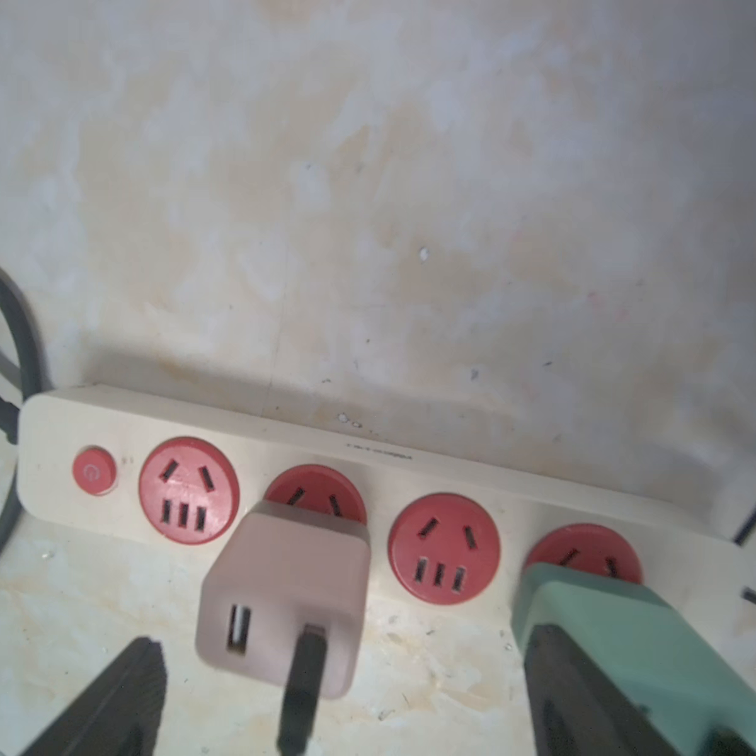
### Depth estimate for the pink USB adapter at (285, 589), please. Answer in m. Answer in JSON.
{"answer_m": 0.105}

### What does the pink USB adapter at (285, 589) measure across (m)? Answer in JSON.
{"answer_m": 0.040}

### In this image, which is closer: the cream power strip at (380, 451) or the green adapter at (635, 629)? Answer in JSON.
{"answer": "green adapter"}

